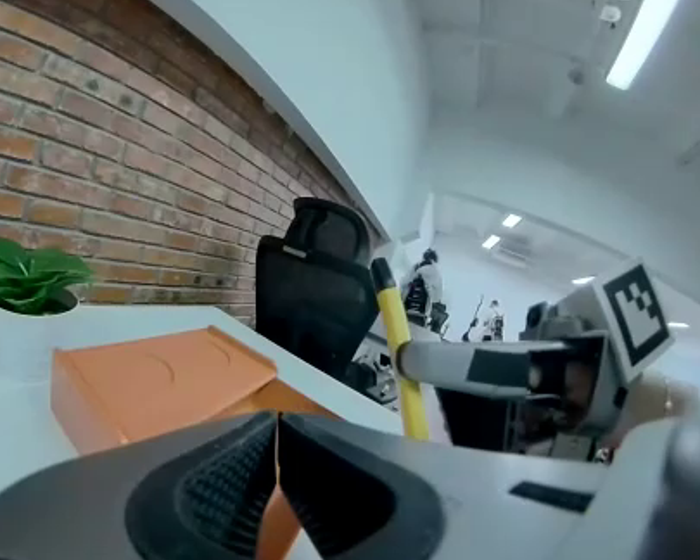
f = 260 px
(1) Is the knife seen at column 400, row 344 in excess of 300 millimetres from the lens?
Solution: Nope
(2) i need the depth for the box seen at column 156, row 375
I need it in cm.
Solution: 21.0 centimetres
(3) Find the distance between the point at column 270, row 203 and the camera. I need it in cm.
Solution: 99.5 centimetres
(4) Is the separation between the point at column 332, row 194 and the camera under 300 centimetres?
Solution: Yep
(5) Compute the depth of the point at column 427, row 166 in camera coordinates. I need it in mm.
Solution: 2744 millimetres
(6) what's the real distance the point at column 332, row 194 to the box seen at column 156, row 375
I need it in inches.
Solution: 55.5 inches
